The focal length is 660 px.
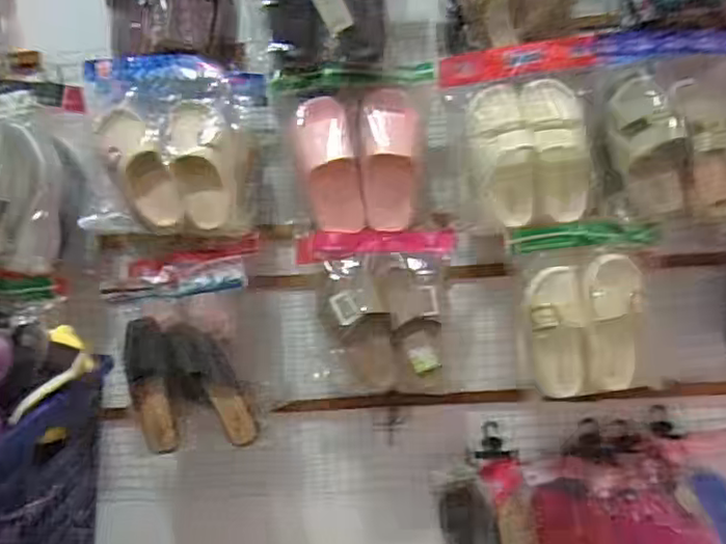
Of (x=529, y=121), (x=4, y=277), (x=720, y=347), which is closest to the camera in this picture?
(x=4, y=277)

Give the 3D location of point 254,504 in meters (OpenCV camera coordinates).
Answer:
(-0.253, 0.540, 1.511)

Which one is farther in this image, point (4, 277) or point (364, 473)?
point (364, 473)

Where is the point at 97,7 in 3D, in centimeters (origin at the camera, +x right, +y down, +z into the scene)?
(-56.8, -56.4, 136.3)

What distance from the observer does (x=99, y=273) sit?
1228 mm

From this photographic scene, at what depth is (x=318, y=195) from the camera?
1215 mm

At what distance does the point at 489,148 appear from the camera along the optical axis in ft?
3.826

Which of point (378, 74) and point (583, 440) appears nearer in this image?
point (378, 74)

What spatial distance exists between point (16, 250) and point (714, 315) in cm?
131.0

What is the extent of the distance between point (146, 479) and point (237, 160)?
2.580 feet

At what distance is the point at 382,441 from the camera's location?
4.832ft

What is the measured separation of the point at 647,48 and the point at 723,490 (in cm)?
99.5

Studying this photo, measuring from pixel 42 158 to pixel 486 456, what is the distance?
3.588 ft

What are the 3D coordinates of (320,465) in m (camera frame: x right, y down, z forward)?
(-0.099, 0.441, 1.490)

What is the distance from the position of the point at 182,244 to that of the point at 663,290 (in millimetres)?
941

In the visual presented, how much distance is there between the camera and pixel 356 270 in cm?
123.2

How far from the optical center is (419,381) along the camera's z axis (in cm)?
125.8

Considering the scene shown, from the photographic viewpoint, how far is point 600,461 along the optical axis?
1.440 metres

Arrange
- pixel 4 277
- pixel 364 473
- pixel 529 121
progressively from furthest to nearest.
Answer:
1. pixel 364 473
2. pixel 529 121
3. pixel 4 277

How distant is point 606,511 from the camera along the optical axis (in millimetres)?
1362

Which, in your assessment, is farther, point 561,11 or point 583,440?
point 583,440

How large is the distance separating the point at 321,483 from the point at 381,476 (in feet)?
0.457

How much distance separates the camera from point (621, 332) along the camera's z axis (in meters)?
1.194
